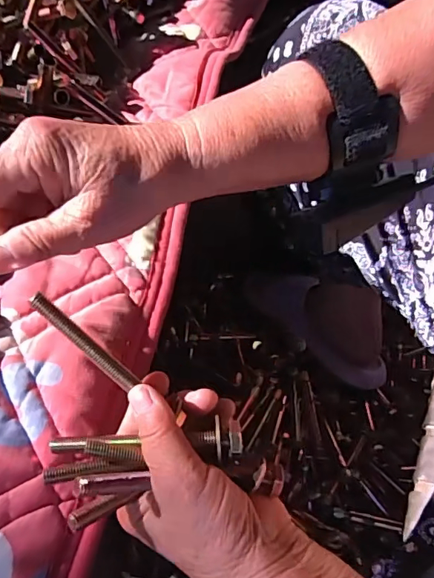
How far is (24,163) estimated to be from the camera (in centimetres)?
20.4

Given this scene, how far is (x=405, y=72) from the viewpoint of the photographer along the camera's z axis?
0.815 ft

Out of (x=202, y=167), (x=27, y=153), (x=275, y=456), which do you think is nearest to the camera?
(x=27, y=153)

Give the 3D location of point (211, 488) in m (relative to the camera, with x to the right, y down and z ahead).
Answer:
(-0.004, 0.097, 0.211)

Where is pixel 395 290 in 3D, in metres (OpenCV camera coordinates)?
(0.161, 0.005, 0.448)

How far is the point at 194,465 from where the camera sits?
0.701 feet

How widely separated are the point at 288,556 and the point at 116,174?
19.9cm

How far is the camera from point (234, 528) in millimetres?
205

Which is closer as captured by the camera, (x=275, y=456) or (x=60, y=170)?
(x=60, y=170)

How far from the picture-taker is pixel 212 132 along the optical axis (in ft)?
0.78

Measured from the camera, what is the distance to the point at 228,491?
0.708 feet

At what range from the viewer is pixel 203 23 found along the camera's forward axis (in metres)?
0.50

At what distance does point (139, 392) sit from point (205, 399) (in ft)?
0.13

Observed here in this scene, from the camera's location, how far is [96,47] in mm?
466

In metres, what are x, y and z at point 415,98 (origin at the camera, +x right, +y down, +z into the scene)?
(0.098, -0.094, 0.255)

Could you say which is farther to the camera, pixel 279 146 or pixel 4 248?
pixel 279 146

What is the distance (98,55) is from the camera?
1.537 ft

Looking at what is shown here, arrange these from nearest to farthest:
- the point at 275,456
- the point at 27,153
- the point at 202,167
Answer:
the point at 27,153
the point at 202,167
the point at 275,456

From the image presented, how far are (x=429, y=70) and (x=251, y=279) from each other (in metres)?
0.51

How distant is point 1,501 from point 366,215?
27.3cm

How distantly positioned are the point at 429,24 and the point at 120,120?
255mm

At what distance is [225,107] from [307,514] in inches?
19.34

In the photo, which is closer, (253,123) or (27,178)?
(27,178)
